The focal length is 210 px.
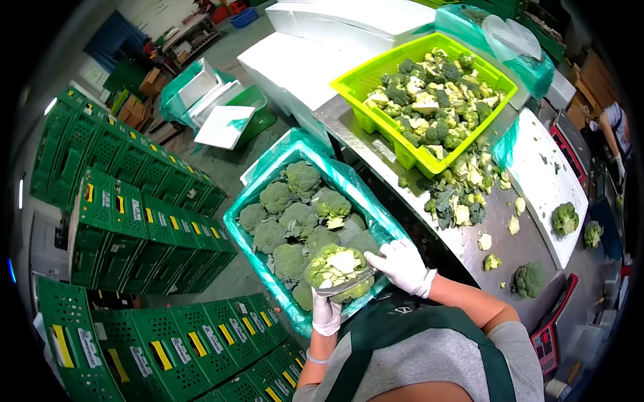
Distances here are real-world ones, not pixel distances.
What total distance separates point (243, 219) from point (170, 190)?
38.92 inches

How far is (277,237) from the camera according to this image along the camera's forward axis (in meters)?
0.67

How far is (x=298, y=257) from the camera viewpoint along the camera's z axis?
634 mm

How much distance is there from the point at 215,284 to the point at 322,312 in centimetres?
164.8

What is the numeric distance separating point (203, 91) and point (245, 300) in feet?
6.10

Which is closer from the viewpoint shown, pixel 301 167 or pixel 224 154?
pixel 301 167

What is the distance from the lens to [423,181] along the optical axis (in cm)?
57.5

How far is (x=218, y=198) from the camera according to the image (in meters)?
1.70

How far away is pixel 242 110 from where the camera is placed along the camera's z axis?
1578mm

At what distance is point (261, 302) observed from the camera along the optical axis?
4.452ft

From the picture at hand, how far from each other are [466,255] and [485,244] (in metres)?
0.07

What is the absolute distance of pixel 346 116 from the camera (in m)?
0.70

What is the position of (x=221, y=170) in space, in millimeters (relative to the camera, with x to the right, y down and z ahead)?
(-1002, -347, 1847)

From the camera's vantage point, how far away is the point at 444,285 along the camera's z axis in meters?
0.32

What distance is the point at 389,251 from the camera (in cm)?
35.8

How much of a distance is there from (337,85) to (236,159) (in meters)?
1.66

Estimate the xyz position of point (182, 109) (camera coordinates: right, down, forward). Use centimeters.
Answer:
(-137.5, -94.8, 151.9)

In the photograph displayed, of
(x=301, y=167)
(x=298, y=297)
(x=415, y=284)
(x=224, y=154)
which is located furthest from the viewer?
(x=224, y=154)

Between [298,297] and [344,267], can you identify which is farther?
[298,297]

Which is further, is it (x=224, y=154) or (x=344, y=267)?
(x=224, y=154)

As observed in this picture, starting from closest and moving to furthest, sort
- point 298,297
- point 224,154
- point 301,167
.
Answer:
1. point 298,297
2. point 301,167
3. point 224,154

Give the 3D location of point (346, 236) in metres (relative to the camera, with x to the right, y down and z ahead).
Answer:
(0.079, 0.102, 0.689)

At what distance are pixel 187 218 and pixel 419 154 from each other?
5.027 feet
